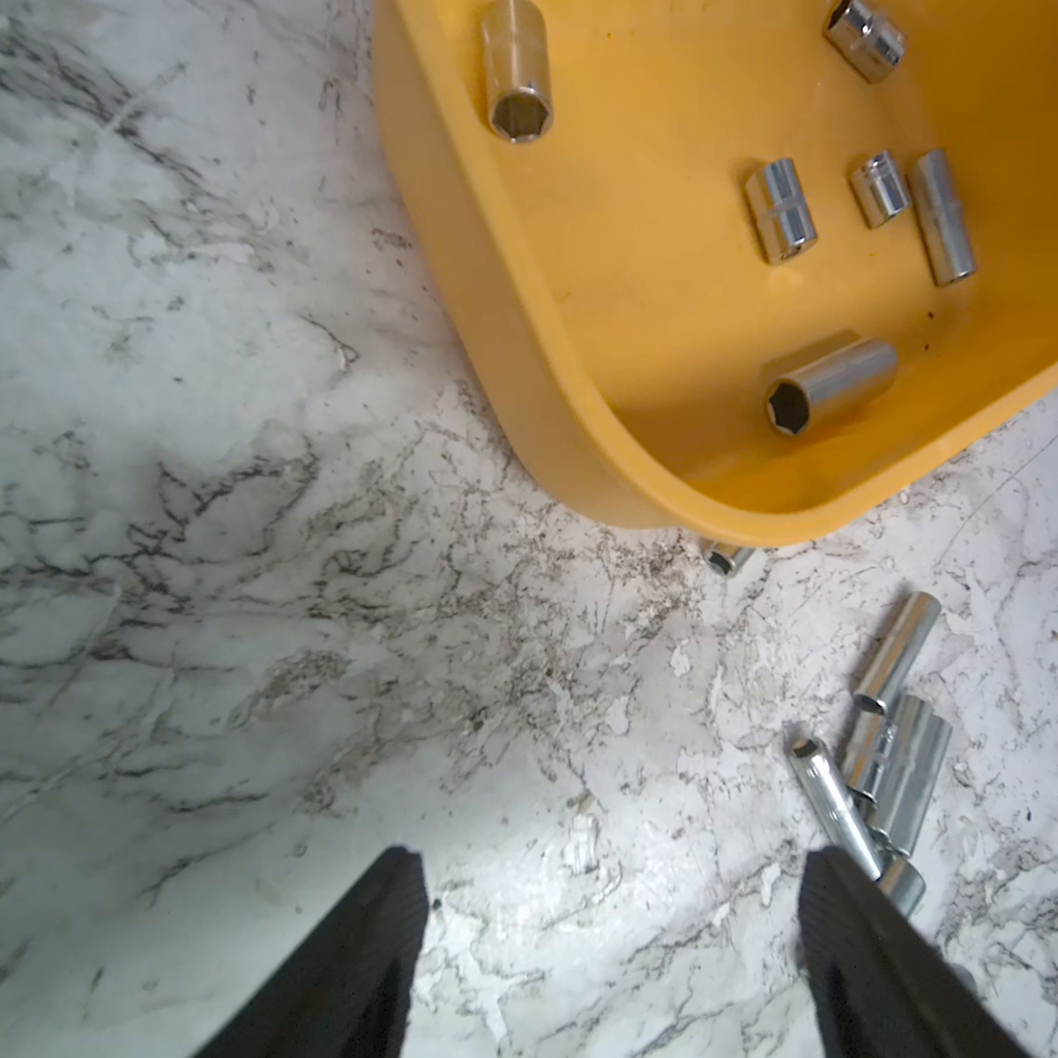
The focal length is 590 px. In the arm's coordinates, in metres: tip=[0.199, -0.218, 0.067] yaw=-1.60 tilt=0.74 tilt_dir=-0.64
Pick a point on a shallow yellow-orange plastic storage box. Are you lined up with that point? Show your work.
Shallow yellow-orange plastic storage box: at (628, 317)
Spot straight below the gripper: (491, 783)
Gap right in the picture ≈ 0.038 m
Gap up in the picture ≈ 0.119 m
Picture right, in the arm's axes = (cos(yaw), sin(yaw)) = (cos(-1.60), sin(-1.60)) = (-0.029, -1.000)
Picture up, in the arm's axes = (-sin(yaw), cos(yaw)) = (1.000, -0.029)
Move = gap right * picture right + gap up * picture up = 0.038 * (-0.029, -1.000) + 0.119 * (1.000, -0.029) = (0.118, -0.041) m
Target = tip + move = (0.199, -0.218) + (0.118, -0.041) = (0.317, -0.259) m
Length of the move = sqrt(0.118^2 + (-0.041)^2) = 0.125 m
Lined up (within 0.02 m)? 0.125 >= 0.02, so no
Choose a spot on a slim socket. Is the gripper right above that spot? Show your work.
Slim socket: at (934, 182)
Spot straight below the gripper: (491, 783)
Gap right in the picture ≈ 0.164 m
Gap up in the picture ≈ 0.192 m
Picture right, in the arm's axes = (cos(yaw), sin(yaw)) = (cos(-1.60), sin(-1.60)) = (-0.029, -1.000)
Picture up, in the arm's axes = (-sin(yaw), cos(yaw)) = (1.000, -0.029)
Move = gap right * picture right + gap up * picture up = 0.164 * (-0.029, -1.000) + 0.192 * (1.000, -0.029) = (0.187, -0.170) m
Target = tip + move = (0.199, -0.218) + (0.187, -0.170) = (0.386, -0.388) m
Length of the move = sqrt(0.187^2 + (-0.170)^2) = 0.253 m
Lined up (within 0.02 m)? 0.253 >= 0.02, so no
